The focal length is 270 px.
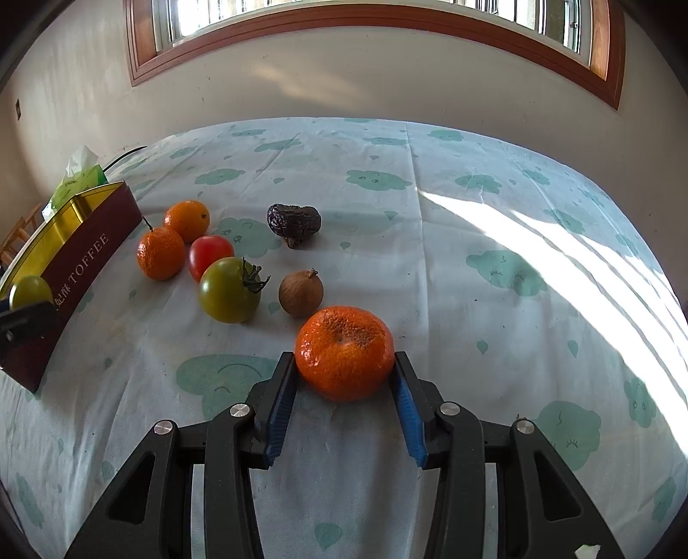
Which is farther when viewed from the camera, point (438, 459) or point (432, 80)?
point (432, 80)

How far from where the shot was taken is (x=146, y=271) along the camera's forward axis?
0.152 meters

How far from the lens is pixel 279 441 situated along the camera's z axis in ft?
0.246

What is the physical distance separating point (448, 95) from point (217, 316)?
0.681 m

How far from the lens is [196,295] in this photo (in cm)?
15.8

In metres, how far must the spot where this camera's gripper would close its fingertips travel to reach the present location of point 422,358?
0.041

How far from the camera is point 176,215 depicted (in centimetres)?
17.3

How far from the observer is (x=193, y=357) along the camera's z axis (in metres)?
0.129

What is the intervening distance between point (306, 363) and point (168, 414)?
0.086m

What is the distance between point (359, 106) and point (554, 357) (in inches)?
26.44

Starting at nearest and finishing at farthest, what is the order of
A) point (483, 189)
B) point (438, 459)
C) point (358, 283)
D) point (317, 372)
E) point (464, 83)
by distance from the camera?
point (438, 459) → point (317, 372) → point (358, 283) → point (483, 189) → point (464, 83)

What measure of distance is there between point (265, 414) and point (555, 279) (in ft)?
0.728

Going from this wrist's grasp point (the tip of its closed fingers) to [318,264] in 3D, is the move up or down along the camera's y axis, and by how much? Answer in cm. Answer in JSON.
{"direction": "up", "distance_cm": 5.5}

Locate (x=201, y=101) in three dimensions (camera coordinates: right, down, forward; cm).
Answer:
(-43.5, -59.1, 57.1)

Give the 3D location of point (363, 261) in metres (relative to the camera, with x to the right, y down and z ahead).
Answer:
(0.015, -0.020, 0.174)

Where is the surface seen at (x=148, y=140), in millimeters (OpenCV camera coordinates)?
(-739, -579, 683)

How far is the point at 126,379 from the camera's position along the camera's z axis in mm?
116

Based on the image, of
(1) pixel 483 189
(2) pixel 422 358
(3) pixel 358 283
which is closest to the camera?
(2) pixel 422 358

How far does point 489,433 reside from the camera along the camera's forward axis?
0.066m

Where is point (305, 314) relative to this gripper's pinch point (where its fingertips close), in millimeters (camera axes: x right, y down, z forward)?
(-21, -24, 13)

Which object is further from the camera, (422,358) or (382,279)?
(382,279)

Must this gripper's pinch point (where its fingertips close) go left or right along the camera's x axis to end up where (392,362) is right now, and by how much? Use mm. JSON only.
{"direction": "right", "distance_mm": 20}

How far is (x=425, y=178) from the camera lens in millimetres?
254

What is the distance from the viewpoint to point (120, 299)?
0.156 m

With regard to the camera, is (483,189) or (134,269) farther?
(483,189)

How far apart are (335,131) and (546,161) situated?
0.403 m

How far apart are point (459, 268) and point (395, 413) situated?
0.108m
